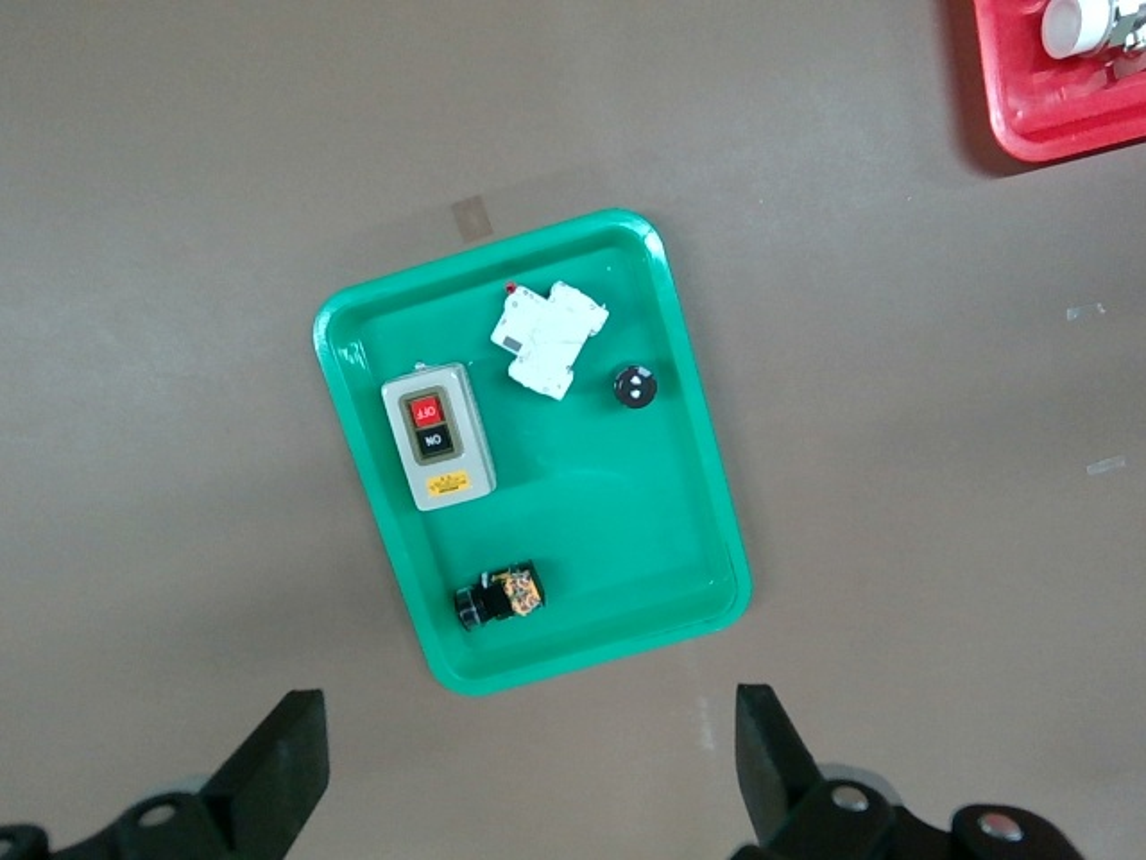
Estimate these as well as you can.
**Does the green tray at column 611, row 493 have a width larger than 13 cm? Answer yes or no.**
Yes

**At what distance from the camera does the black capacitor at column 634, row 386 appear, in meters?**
0.49 m

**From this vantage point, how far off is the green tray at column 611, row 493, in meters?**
0.55 m

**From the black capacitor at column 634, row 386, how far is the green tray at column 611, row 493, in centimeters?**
10 cm

